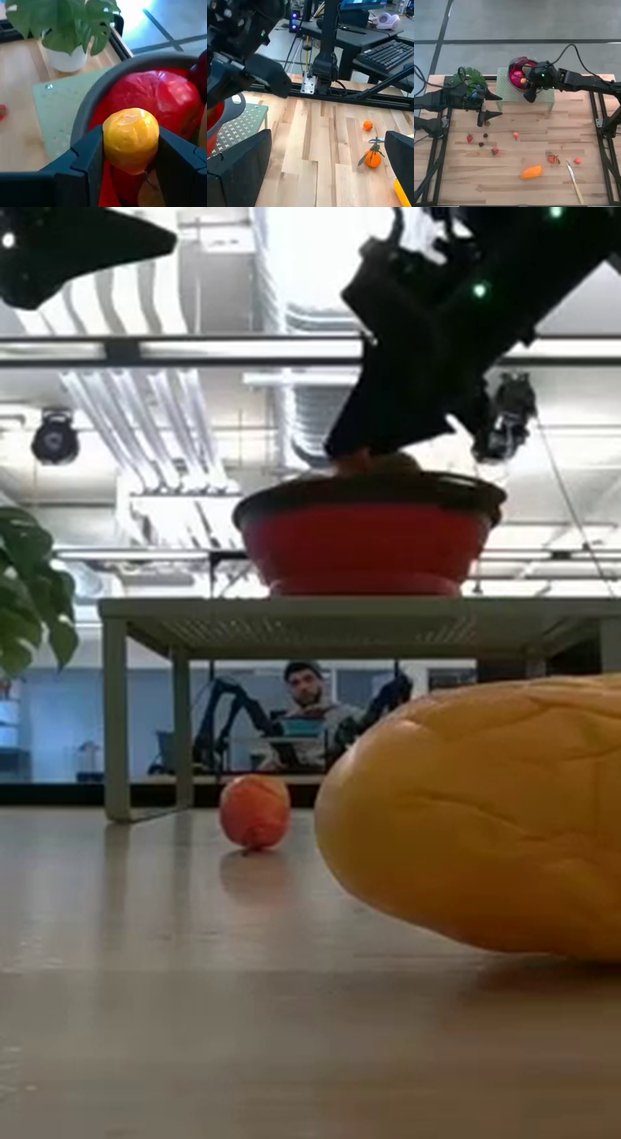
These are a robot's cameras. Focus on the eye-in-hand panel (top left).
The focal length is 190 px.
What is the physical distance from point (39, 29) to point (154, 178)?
0.831ft

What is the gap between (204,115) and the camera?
114 millimetres

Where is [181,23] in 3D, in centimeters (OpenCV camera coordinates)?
(91.4, -94.0, 212.9)

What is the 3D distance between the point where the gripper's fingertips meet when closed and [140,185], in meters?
0.049

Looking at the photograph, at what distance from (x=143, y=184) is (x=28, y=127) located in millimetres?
293

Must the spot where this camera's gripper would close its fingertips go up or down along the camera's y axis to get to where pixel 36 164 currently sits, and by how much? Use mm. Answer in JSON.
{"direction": "down", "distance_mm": 88}

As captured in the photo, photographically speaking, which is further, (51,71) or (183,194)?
(51,71)

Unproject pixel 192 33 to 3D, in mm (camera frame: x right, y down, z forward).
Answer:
(1003, -794, 2044)

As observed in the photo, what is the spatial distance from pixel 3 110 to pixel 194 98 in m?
0.346

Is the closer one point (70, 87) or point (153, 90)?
point (153, 90)

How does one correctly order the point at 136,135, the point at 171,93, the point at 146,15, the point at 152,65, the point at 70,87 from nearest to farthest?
the point at 136,135
the point at 171,93
the point at 152,65
the point at 70,87
the point at 146,15

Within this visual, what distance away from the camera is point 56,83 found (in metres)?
0.261

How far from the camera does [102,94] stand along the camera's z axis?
16.2 cm

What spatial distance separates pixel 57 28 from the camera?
0.279 meters

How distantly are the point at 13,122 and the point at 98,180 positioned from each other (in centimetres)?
33.7

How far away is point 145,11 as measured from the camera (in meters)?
2.210

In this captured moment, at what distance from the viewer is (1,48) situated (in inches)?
18.94

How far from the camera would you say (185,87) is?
13.7 cm

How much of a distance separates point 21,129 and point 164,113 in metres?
0.314

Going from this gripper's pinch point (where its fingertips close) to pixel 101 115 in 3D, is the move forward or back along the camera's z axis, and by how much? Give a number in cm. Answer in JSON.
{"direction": "forward", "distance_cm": 4.8}

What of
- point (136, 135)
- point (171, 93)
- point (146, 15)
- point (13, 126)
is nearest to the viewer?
point (136, 135)

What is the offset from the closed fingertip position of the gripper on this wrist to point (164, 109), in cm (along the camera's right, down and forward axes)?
(2.6, -1.4, 1.8)

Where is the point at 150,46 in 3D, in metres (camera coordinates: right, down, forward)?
(0.478, -0.574, 1.850)

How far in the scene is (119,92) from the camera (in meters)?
0.149

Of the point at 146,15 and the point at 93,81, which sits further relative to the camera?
the point at 146,15

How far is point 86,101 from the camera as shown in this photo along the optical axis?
0.508 feet

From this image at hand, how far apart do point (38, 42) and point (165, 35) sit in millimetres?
1787
